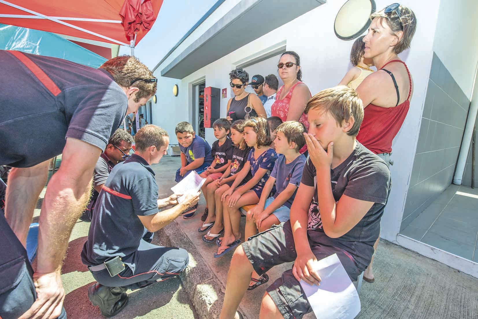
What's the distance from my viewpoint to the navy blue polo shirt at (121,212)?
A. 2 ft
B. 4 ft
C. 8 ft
B
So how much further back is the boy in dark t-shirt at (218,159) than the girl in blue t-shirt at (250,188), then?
2 ft
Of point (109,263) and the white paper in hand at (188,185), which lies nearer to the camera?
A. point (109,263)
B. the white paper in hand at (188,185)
A
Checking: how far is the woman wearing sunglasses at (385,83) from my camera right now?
4 ft
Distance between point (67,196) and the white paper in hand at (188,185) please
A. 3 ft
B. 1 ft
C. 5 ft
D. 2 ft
A
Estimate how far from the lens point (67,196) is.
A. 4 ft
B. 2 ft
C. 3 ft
C
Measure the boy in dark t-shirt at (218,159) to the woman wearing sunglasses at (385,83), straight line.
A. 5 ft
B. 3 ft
A
